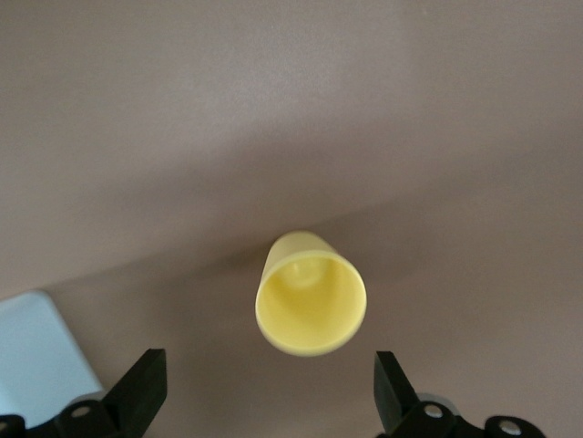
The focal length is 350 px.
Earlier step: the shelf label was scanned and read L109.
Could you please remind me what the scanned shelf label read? The shelf label read L109.
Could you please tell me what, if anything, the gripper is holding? Nothing
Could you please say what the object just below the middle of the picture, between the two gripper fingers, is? A cup
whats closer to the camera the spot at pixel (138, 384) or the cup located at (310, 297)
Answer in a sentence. Of the cup located at (310, 297) and the spot at pixel (138, 384), the one nearer the lens is the spot at pixel (138, 384).
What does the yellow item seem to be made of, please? Plastic
